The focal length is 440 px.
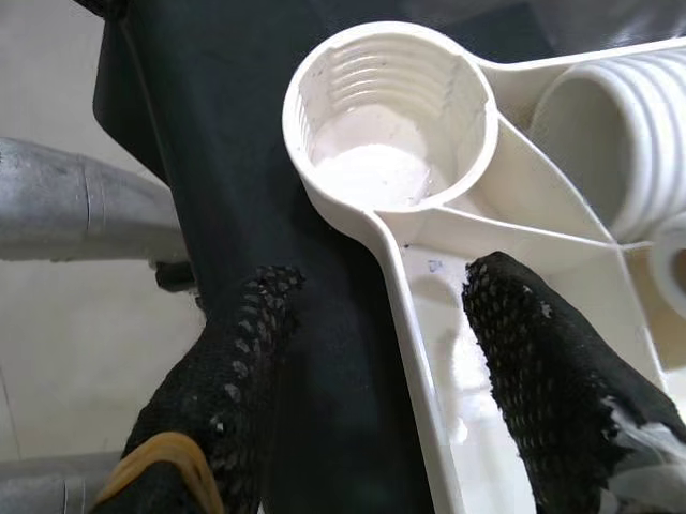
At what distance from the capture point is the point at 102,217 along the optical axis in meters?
0.389

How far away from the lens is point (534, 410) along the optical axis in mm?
70

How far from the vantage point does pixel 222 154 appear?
18.2 cm

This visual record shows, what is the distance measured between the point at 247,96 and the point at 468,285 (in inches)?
5.35

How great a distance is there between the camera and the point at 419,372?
110 millimetres

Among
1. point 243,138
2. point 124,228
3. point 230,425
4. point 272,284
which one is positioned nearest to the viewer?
point 230,425

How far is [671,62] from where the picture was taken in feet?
0.456

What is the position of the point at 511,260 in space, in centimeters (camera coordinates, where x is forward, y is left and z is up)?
(9.1, -3.6, -0.1)

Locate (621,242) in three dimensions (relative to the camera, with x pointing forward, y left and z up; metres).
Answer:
(0.147, -0.095, 0.004)

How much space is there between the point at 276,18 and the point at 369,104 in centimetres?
6.8

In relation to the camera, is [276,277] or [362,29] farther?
[362,29]

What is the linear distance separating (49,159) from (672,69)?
41.9 centimetres

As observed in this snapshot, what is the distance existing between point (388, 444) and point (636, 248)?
0.106 meters

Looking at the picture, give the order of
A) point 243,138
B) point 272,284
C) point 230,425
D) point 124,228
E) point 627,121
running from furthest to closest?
point 124,228, point 243,138, point 627,121, point 272,284, point 230,425

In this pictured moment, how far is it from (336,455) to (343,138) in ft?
0.390

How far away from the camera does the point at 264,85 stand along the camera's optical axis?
0.191m

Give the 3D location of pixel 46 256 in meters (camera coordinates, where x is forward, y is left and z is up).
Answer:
(0.371, 0.254, -0.001)

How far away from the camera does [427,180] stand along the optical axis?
0.170 m

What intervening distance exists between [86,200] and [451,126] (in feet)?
1.114

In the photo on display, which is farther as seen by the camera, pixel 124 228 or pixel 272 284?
pixel 124 228

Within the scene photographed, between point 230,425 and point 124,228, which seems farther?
point 124,228

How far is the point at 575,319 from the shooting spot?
0.233ft

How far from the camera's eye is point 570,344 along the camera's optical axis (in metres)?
0.066
